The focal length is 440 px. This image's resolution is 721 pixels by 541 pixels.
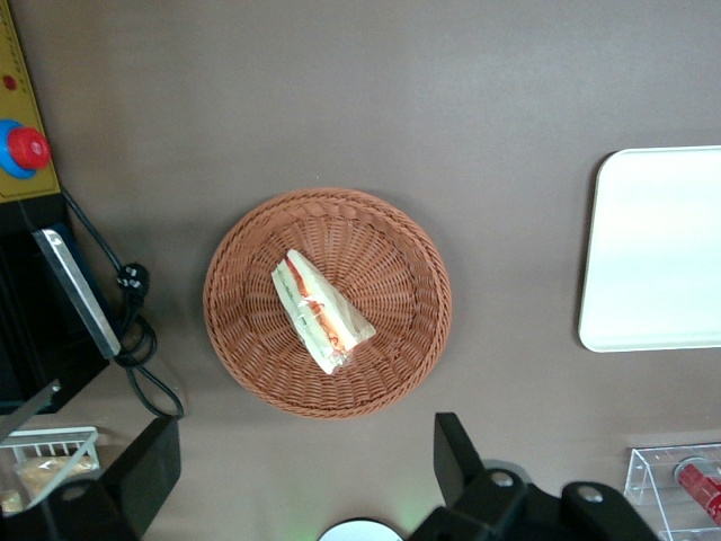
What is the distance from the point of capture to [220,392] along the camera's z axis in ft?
2.008

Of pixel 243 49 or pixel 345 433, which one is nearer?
pixel 243 49

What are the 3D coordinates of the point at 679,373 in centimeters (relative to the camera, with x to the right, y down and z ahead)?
(44.6, 13.7, 61.2)

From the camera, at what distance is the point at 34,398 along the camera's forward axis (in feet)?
1.460

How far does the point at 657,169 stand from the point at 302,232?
43.5cm

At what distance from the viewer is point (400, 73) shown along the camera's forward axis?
0.491m

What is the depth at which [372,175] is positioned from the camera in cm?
52.4

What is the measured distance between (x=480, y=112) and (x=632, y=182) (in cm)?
20.7

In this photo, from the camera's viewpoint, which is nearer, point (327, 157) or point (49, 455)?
point (327, 157)

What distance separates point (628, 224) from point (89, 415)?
77.3cm

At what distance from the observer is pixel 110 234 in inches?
21.31

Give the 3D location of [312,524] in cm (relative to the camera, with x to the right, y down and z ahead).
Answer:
(-8.0, 39.1, 68.5)

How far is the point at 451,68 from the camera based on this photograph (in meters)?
0.489

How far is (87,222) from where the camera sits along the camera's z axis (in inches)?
20.90

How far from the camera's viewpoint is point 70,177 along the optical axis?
51.9 centimetres

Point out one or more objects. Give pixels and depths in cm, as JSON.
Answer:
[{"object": "basket", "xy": [240, 339], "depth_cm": 55.6}, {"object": "sandwich", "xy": [318, 310], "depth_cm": 47.9}]

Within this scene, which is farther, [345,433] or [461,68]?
[345,433]

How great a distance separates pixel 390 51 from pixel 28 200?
16.59 inches
